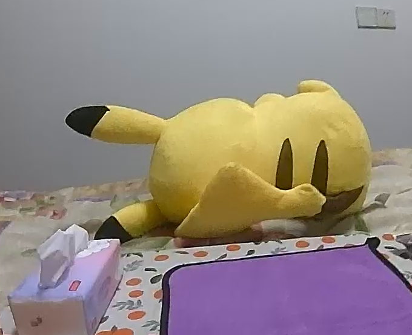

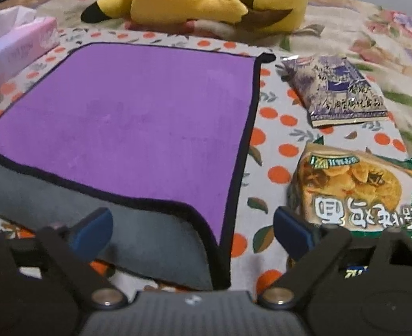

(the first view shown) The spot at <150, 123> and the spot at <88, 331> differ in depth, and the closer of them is the spot at <88, 331>.
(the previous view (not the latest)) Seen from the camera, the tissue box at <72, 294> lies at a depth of 444 mm.
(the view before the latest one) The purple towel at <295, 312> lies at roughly 471 mm from the camera.
